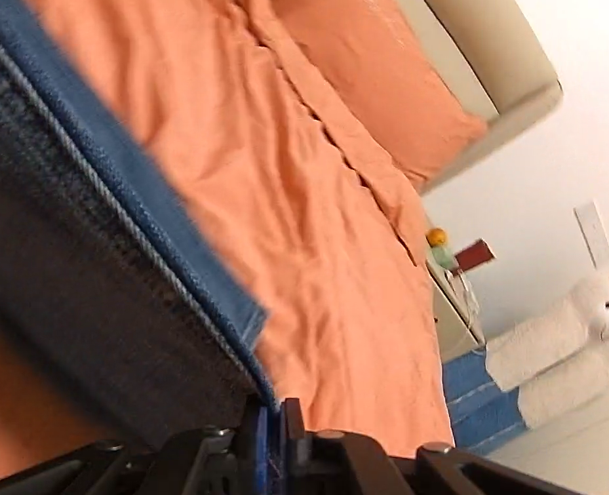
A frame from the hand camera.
1. distance camera pixel (375,193)
Roughly is fine. Write numbers in words.
Ninety-seven centimetres.
2. The nightstand at (453,303): more than 100 centimetres from the lens or not? Return a boolean.
True
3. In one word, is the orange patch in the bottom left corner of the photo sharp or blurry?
Blurry
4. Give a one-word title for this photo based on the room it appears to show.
Bedroom
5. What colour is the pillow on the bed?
Orange
